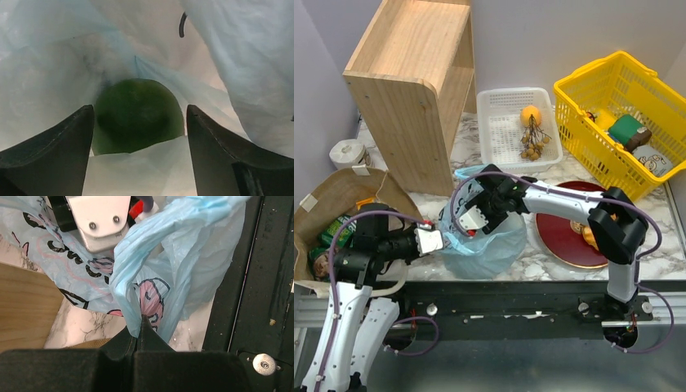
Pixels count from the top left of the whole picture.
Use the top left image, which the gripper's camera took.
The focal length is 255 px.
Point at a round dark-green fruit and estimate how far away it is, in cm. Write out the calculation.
Pixel: (138, 114)
Opposite edges: (134, 79), (139, 149)
Span in the image = √((139 − 134)² + (149 − 79)²) = 70 px
Physical span ≈ 4.6 cm
Depth = focal length × physical span ÷ span in the image = 255 × 4.6 ÷ 70 = 16.8 cm
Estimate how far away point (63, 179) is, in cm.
9.6
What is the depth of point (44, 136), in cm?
9.8
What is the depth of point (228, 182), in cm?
7.1
